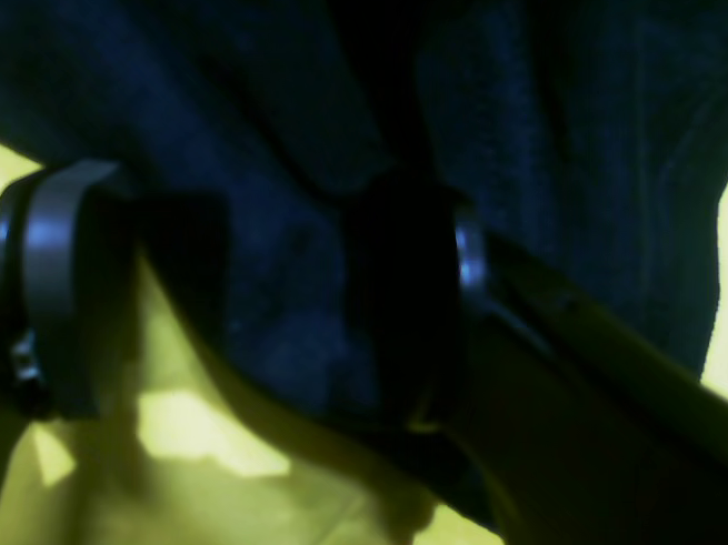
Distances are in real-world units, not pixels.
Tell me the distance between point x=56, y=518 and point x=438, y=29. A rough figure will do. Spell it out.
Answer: One hundred twenty-two millimetres
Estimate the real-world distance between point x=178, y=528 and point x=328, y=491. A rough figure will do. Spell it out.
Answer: Thirty-five millimetres
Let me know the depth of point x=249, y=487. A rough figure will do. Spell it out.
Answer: One hundred thirty-four millimetres
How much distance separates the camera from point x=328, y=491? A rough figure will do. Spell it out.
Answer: One hundred forty-four millimetres
